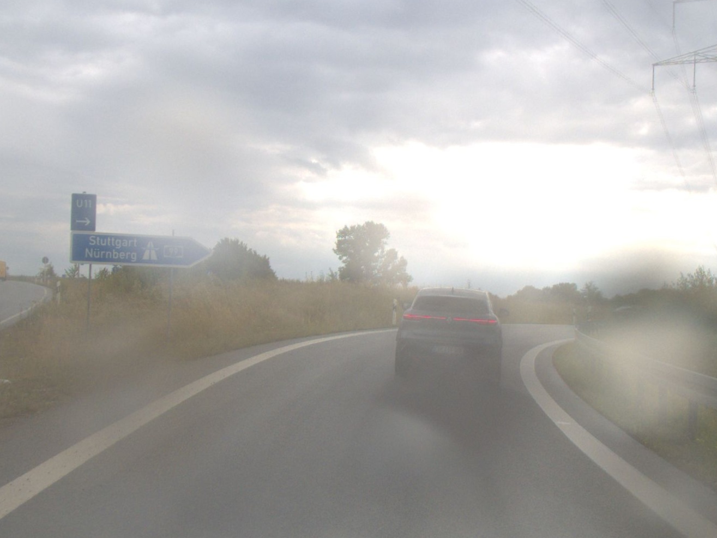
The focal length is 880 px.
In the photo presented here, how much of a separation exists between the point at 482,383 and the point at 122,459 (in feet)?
24.4

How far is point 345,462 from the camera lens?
7.60 metres

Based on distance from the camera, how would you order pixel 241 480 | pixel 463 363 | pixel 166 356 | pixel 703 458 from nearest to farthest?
pixel 241 480
pixel 703 458
pixel 463 363
pixel 166 356

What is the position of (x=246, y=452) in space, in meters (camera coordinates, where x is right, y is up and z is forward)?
(-0.98, -1.53, 7.70)

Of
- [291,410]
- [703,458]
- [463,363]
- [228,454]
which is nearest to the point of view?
[228,454]

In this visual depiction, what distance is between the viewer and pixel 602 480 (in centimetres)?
734

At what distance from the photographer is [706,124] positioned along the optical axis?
864 centimetres

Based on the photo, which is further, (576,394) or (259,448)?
(576,394)

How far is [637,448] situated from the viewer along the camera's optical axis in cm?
876

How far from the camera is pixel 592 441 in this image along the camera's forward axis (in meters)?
9.21

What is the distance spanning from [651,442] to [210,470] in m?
5.03

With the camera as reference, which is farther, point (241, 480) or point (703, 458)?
point (703, 458)

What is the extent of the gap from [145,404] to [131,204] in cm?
1342

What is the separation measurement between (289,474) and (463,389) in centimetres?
694

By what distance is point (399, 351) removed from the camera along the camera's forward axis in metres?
13.6

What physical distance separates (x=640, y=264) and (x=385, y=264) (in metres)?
5.26

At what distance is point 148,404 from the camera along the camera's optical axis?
32.6 ft

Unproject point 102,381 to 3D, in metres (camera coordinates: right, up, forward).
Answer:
(-3.41, -1.43, 11.75)

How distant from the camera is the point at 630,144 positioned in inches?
347

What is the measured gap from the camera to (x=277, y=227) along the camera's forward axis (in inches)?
910

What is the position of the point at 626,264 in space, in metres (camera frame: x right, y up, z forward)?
(2.73, 0.04, 8.96)

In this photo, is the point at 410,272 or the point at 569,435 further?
the point at 410,272

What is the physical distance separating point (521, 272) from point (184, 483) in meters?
8.11
